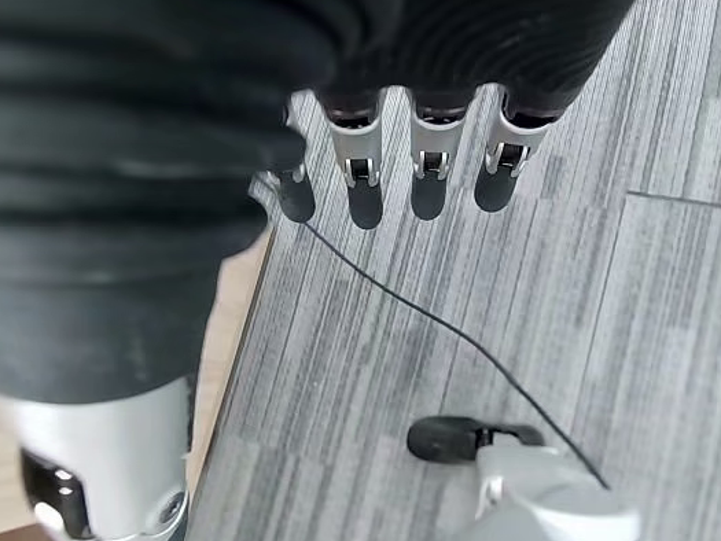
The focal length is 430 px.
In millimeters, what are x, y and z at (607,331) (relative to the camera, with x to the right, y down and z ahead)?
(305, 77, 542)

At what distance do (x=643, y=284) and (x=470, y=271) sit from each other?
205 mm

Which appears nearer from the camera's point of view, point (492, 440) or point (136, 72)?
point (136, 72)

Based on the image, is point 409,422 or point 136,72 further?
point 409,422

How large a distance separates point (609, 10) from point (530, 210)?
1.829ft

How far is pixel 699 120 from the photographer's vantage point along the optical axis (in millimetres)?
583

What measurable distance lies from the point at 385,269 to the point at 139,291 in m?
0.56

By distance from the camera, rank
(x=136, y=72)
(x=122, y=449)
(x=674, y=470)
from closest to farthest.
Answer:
(x=136, y=72) < (x=122, y=449) < (x=674, y=470)

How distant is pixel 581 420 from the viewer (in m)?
0.52

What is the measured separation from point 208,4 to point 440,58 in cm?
4.4

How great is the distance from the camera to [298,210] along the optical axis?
0.601ft

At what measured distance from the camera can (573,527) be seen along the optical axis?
0.826 feet

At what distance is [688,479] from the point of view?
490 millimetres

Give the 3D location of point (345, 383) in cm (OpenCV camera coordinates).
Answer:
(-2.1, 15.7, 58.2)

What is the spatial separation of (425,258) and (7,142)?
0.57 metres

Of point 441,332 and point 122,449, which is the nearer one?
point 122,449

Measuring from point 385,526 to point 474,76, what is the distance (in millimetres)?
580

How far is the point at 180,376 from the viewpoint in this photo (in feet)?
0.23

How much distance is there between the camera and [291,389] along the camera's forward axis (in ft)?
1.95

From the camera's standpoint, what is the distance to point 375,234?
624mm

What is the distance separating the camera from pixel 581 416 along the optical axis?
0.53 meters

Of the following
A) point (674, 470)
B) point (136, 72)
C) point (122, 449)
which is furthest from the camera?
point (674, 470)

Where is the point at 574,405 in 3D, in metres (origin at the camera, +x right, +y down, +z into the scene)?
(0.263, 0.167, 0.529)
